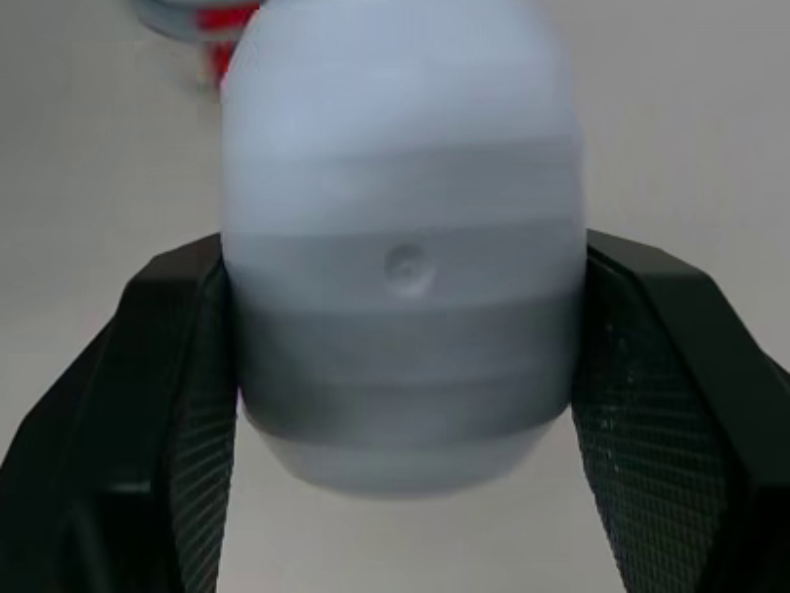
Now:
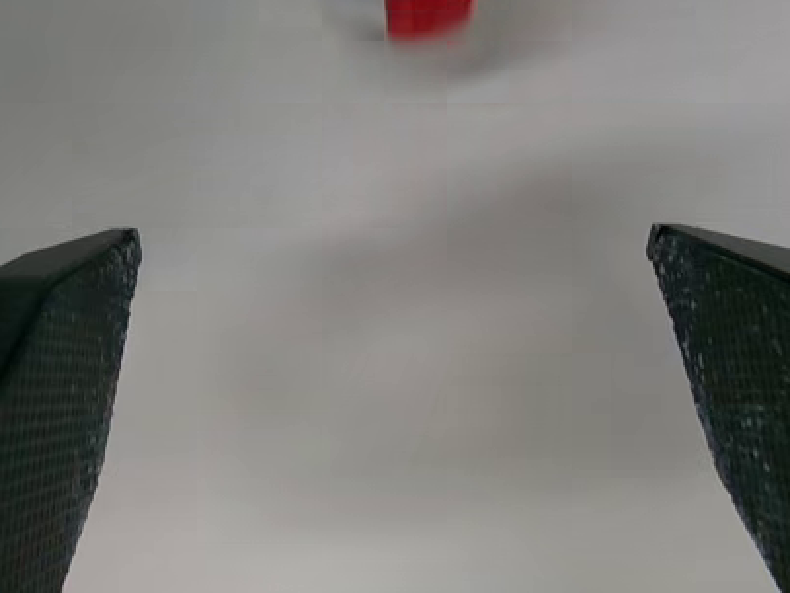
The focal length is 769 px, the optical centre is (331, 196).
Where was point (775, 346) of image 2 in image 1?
on the gripper
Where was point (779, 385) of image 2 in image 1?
on the gripper
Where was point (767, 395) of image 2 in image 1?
on the gripper
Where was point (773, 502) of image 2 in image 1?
on the gripper
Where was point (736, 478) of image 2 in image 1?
on the gripper
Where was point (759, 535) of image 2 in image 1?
on the gripper
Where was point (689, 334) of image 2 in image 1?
on the gripper
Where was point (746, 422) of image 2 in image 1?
on the gripper
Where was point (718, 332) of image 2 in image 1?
on the gripper
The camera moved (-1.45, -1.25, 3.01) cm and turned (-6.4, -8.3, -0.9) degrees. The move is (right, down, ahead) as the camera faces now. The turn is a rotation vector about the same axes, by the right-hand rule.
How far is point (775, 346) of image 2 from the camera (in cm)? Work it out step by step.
In image 1: it moves with the camera, so can't triangulate
Depth ≈ 7.5 cm
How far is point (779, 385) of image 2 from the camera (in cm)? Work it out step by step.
In image 1: it moves with the camera, so can't triangulate
Depth ≈ 7.5 cm
